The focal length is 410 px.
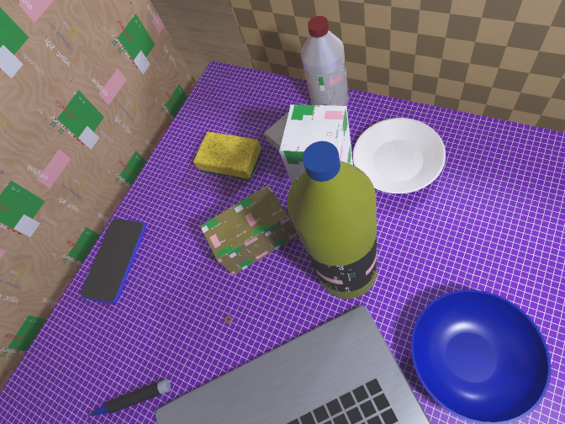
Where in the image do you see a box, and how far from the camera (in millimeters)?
(249,230), 584 millimeters

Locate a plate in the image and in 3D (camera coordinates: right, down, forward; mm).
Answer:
(399, 155), at (192, -93, 668)

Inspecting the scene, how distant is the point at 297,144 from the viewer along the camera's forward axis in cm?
48.8

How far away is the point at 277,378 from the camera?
553mm

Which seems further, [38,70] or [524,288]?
[38,70]

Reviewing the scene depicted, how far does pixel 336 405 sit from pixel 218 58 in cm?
178.9

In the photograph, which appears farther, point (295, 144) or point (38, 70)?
point (38, 70)

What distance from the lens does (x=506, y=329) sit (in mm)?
518

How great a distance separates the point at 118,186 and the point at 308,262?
475 mm

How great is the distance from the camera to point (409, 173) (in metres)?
0.650

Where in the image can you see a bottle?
(335, 220)

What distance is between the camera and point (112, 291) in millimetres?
668

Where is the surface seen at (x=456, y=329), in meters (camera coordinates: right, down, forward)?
(0.230, 0.155, 0.539)

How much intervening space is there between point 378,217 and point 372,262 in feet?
0.472

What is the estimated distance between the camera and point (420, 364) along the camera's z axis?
0.511 meters

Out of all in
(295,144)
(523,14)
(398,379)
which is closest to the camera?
(295,144)

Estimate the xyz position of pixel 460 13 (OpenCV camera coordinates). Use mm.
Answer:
(294, -328, 675)

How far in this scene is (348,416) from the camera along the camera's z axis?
20.28 inches

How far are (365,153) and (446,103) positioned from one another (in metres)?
0.317

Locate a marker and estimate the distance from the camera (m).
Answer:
(134, 398), 0.577 m

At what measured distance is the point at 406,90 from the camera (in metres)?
0.884
